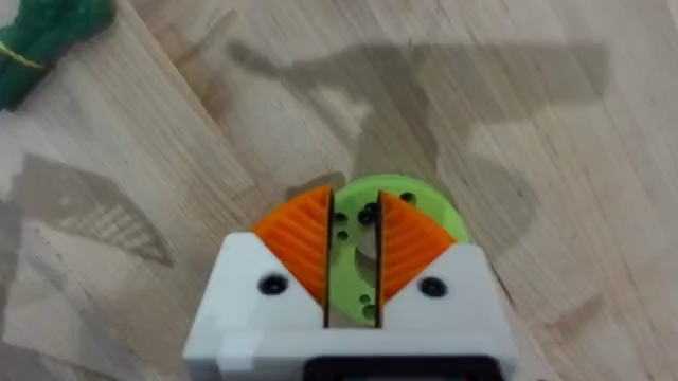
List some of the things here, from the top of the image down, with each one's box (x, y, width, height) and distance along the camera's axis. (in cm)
- green vegetable bundle: [0, 0, 114, 111]; 19.9 cm
- green round disc: [329, 175, 139, 150]; 19.7 cm

